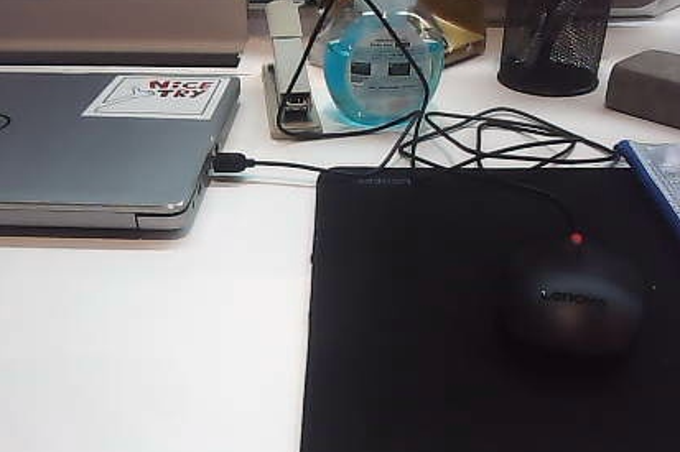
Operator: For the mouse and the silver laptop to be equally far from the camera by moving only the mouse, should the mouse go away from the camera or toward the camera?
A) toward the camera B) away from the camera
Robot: B
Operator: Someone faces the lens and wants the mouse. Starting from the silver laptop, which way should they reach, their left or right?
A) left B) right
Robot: A
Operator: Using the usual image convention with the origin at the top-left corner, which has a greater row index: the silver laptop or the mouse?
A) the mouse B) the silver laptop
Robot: A
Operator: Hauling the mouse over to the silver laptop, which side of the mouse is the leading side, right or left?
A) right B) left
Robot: B
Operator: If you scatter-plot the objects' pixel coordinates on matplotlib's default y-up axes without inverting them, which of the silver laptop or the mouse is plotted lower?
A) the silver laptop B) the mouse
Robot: A
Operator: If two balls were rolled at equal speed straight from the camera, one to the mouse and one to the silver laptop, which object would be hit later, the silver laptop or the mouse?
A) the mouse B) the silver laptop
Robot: B
